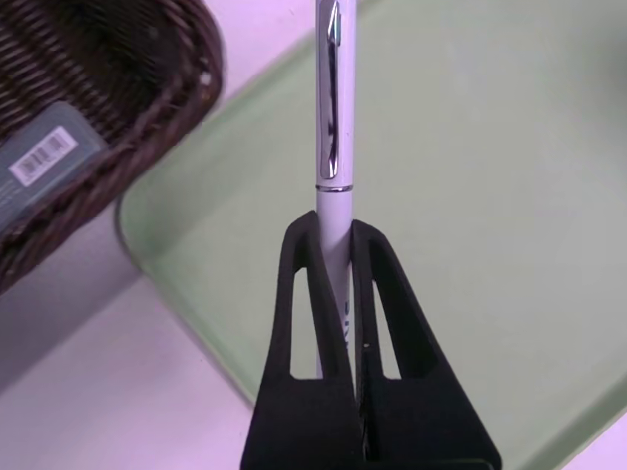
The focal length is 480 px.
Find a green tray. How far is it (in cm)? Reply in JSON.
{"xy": [527, 203], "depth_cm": 27.0}
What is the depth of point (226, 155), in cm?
27.3
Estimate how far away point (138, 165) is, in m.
0.175
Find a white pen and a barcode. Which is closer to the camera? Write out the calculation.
White pen: pixel (334, 91), depth ~ 9.6 cm
Barcode: pixel (44, 156), depth ~ 24.4 cm
Comparison: 9.6 < 24.4
Closer: white pen
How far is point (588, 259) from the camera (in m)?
0.268
